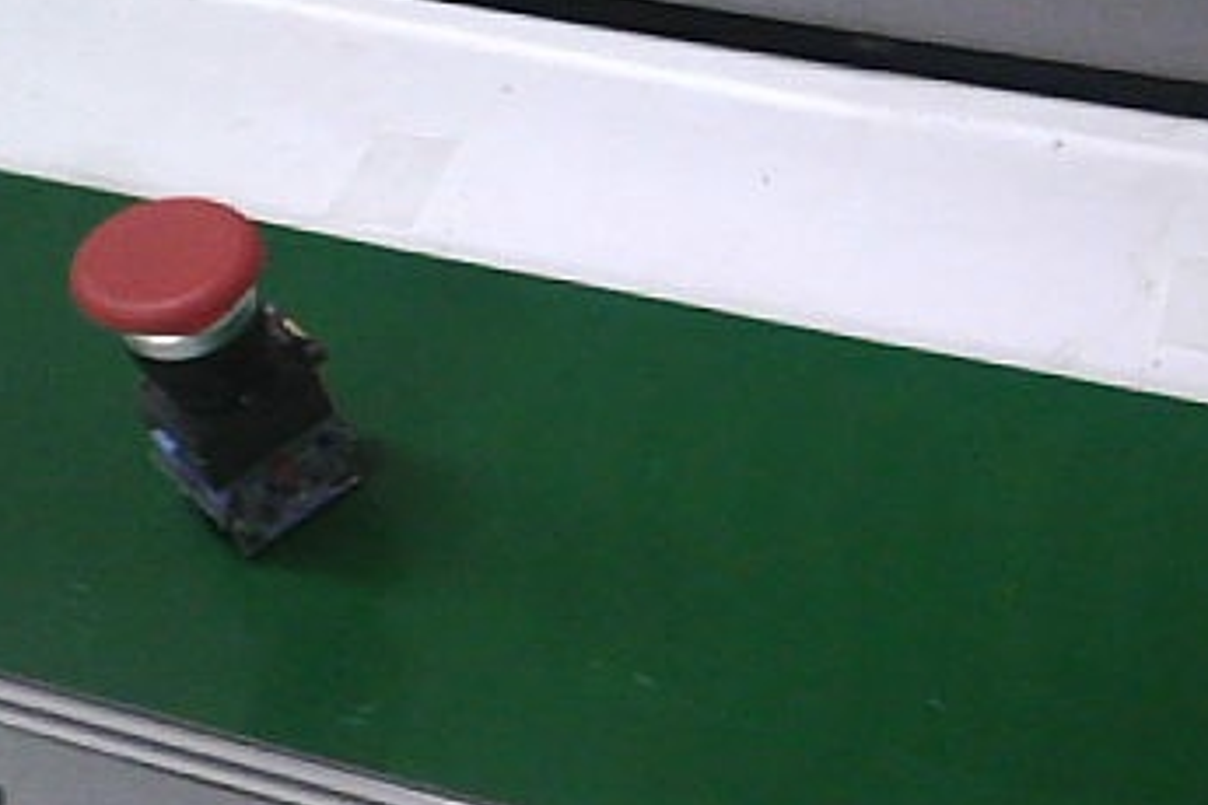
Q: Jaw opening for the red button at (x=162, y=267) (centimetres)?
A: Around 3.5 cm.
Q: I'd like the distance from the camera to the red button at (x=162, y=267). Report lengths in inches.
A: Around 13.3 in.
